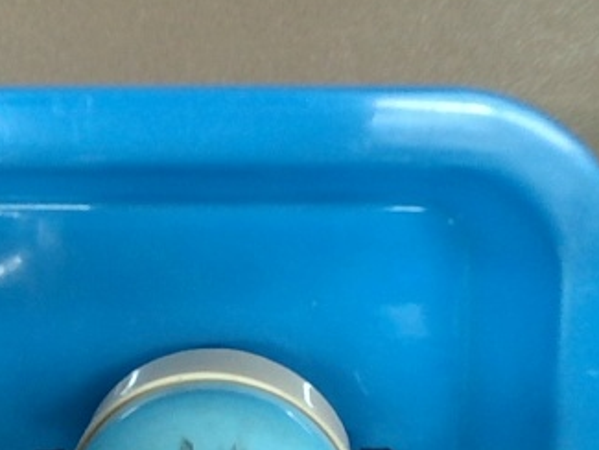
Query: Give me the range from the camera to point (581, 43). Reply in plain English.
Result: Somewhere near 16.1 cm.
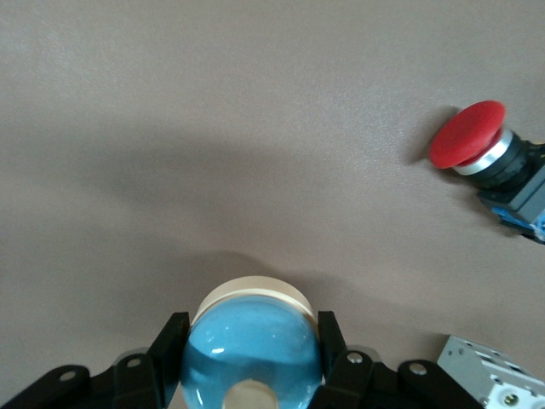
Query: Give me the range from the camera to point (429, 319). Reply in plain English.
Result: Somewhere near 19.6 cm.
